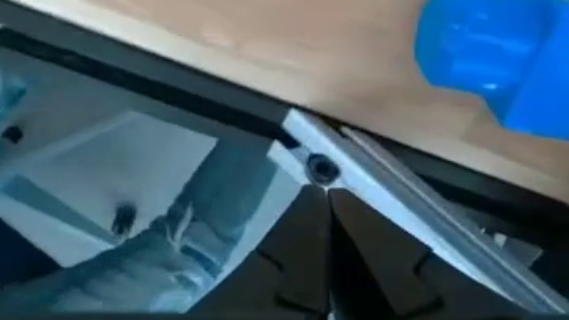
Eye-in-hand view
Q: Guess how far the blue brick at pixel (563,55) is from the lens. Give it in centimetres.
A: 11.6 centimetres
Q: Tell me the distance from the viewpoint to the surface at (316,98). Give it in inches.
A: 6.0 inches
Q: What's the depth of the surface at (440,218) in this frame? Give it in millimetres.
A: 155 millimetres
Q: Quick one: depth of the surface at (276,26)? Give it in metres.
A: 0.139 metres
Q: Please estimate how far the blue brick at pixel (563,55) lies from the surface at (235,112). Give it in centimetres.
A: 8.9 centimetres
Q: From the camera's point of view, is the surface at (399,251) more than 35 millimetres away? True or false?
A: true
